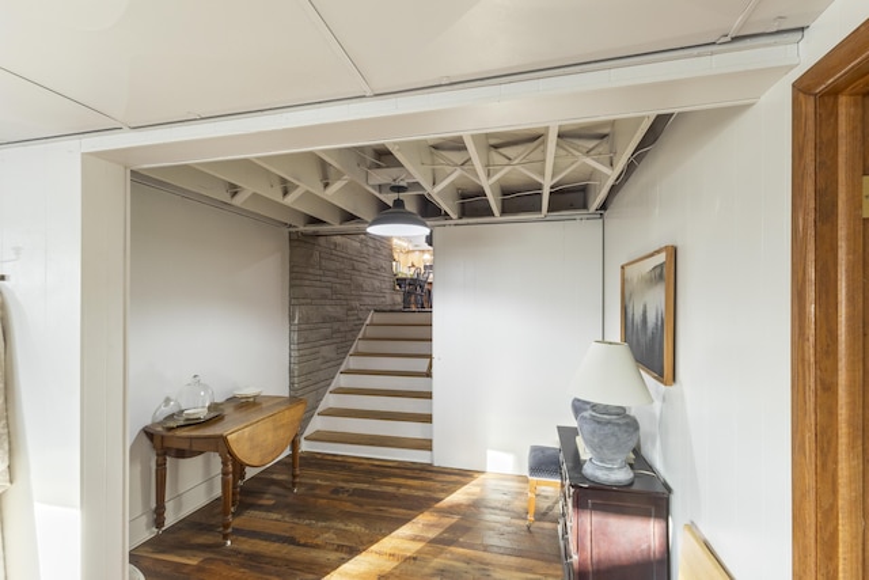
### Is the framed artwork at a shallower depth than the staircase? Write 1 for yes and 0 for no.
1

### Estimate how far from the lens the wooden stair tread located at (371,440) is.
4.1 meters

### Report the depth value at the white table lamp.
2.2 meters

